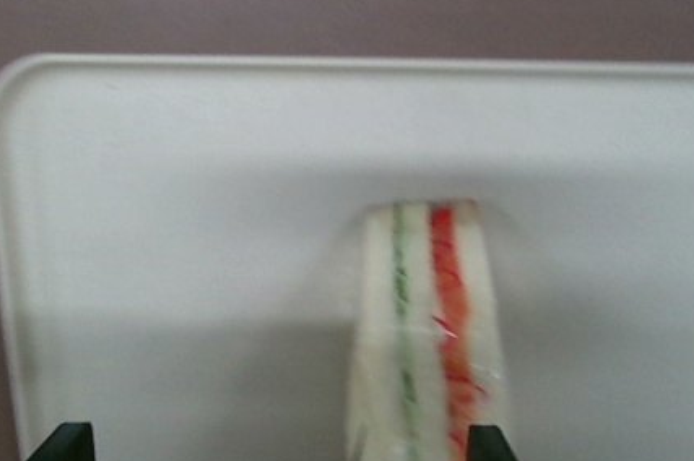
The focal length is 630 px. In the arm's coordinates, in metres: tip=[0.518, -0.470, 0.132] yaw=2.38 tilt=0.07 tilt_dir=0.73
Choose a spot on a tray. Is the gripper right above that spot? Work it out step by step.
Tray: at (177, 202)
Spot straight below the gripper: (305, 279)
Error right in the image ≈ -0.056 m
Error up in the image ≈ 0.037 m
Image right, in the arm's axes = (cos(yaw), sin(yaw)) = (cos(2.38), sin(2.38)) = (-0.724, 0.690)
Image up, in the arm's axes = (-sin(yaw), cos(yaw)) = (-0.690, -0.724)
Move = error right × image right + error up × image up = -0.056 × (-0.724, 0.690) + 0.037 × (-0.690, -0.724) = (0.015, -0.065) m
Goal = tip + move = (0.518, -0.470) + (0.015, -0.065) = (0.533, -0.535) m
Length of the move = √(0.015² + (-0.065)²) = 0.067 m
Lined up (within 0.02 m)? 0.067 ≥ 0.02, so no
